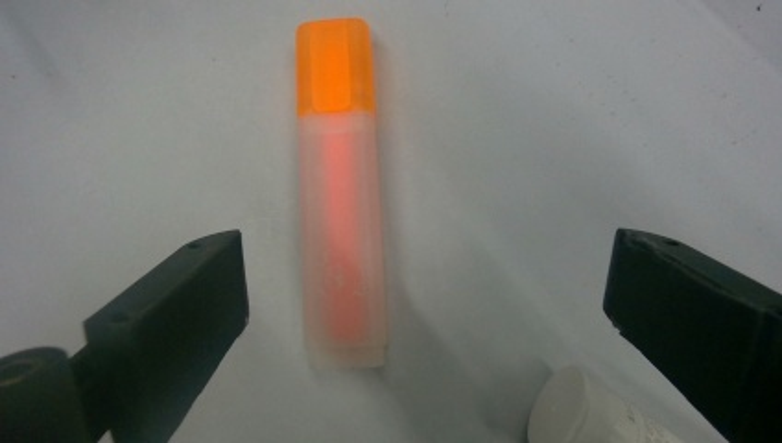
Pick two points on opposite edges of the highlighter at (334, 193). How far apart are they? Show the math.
Physical size ≈ 2.6 cm
Endpoints: (299, 194), (378, 192)
Size in the image = √((378 - 299)² + (194 - 192)²) = 79 px
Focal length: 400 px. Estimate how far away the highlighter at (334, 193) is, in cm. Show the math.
Depth = focal length × physical size / size in the image = 400 × 2.6 / 79 = 13.2 cm
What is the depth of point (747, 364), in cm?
5.9
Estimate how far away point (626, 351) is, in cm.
12.7
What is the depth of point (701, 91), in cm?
13.8
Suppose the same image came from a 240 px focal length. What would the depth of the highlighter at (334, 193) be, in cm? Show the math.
Depth = focal length × physical size / size in the image = 240 × 2.6 / 79 = 7.9 cm
